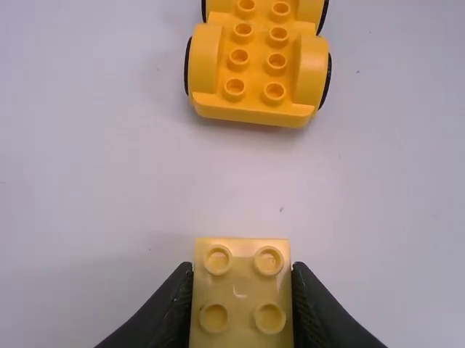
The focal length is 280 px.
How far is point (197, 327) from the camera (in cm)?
8.4
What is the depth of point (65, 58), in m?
0.145
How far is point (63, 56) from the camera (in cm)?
14.6
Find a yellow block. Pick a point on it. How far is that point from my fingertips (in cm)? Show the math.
Where the fingertips would meet: pixel (240, 279), depth ≈ 9.5 cm
Yellow block: pixel (257, 68), depth ≈ 12.2 cm
Ahead = object depth − fingertip depth = 12.2 − 9.5 = 2.7 cm
Right of the fingertips ≈ 0.8 cm
Down from the fingertips ≈ -8.1 cm
Distance = √(ahead² + right² + down²) = √(2.7² + 0.8² + (-8.1)²) = 8.6 cm
